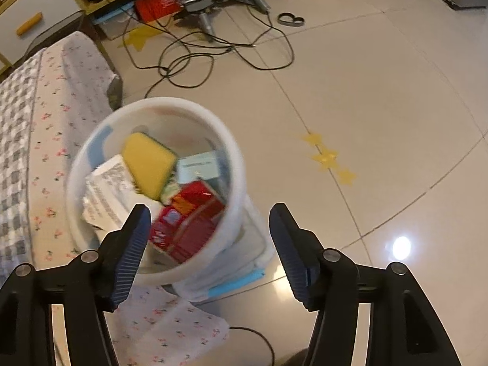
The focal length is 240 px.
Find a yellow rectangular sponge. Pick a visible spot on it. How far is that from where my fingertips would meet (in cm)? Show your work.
Where the fingertips would meet: at (212, 214), depth ≈ 12.9 cm
Yellow rectangular sponge: at (148, 165), depth ≈ 26.7 cm
Forward = object depth − fingertip depth = 26.7 − 12.9 = 13.8 cm
Right of the fingertips ≈ -7.1 cm
Down from the fingertips ≈ -1.5 cm
Total distance = √(forward² + right² + down²) = √(13.8² + (-7.1)² + (-1.5)²) = 15.6 cm
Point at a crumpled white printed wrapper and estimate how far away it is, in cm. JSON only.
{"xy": [108, 191], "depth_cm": 23.4}
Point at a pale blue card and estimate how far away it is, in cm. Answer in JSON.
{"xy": [199, 167], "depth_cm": 27.3}
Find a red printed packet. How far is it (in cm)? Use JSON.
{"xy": [190, 221], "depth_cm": 22.6}
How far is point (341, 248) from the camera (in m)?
0.409
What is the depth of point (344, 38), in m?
0.632
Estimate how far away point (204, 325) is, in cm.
27.5
